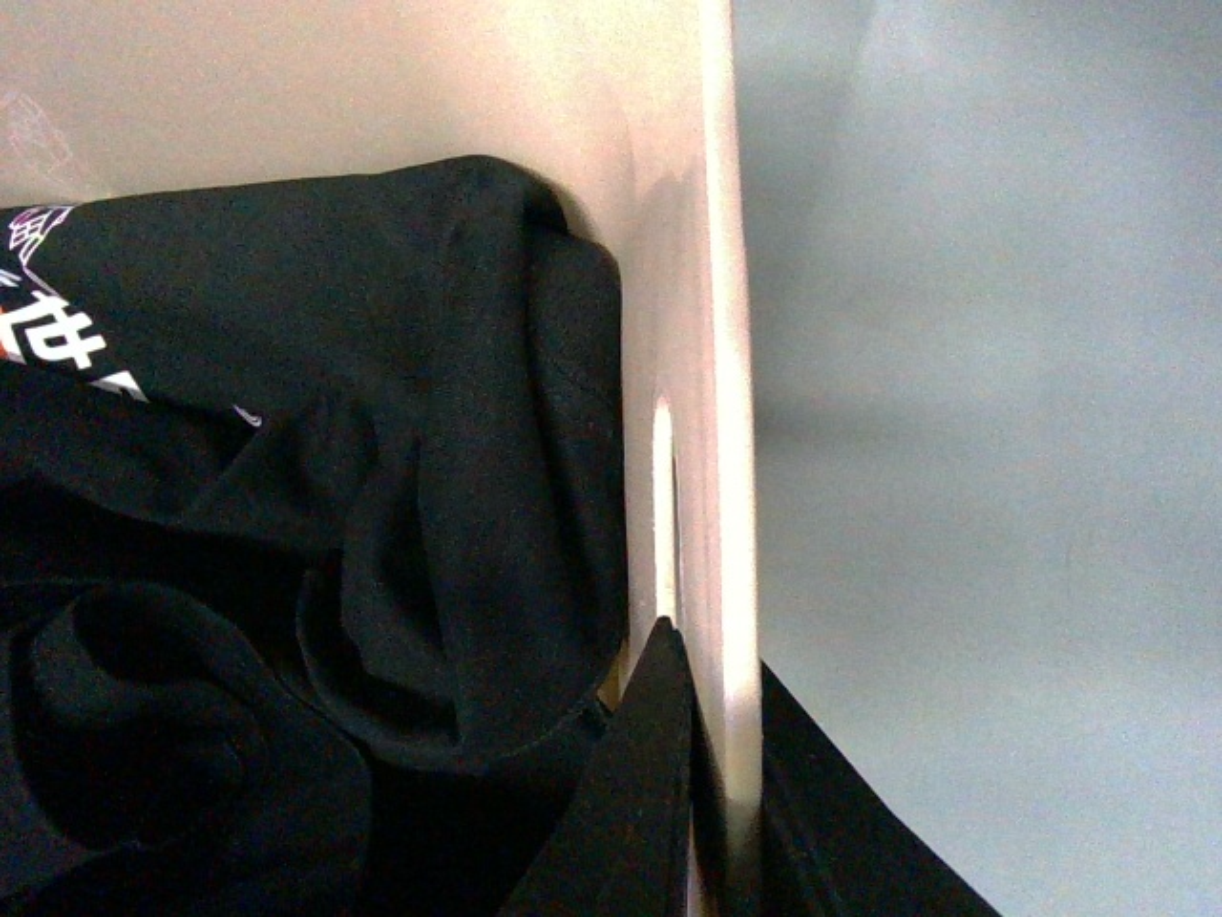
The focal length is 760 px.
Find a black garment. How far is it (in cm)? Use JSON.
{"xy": [340, 438], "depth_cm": 24.5}
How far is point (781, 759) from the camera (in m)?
0.073
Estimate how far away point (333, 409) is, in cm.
24.3
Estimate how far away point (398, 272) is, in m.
0.202
